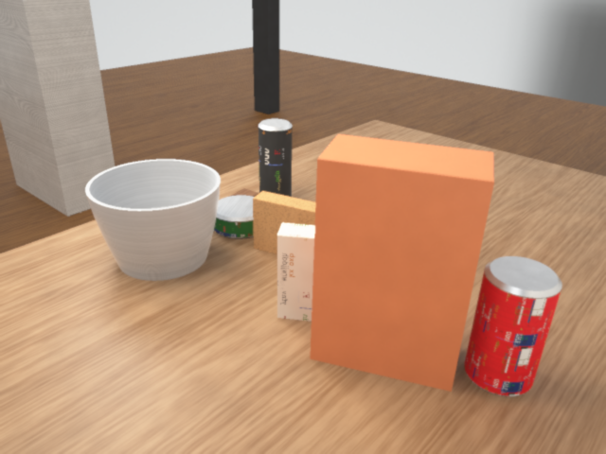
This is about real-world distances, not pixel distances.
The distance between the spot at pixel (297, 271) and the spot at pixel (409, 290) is 14.2cm.
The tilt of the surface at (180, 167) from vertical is 6 deg.
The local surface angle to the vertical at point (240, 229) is 0 deg.
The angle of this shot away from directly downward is 62 deg.
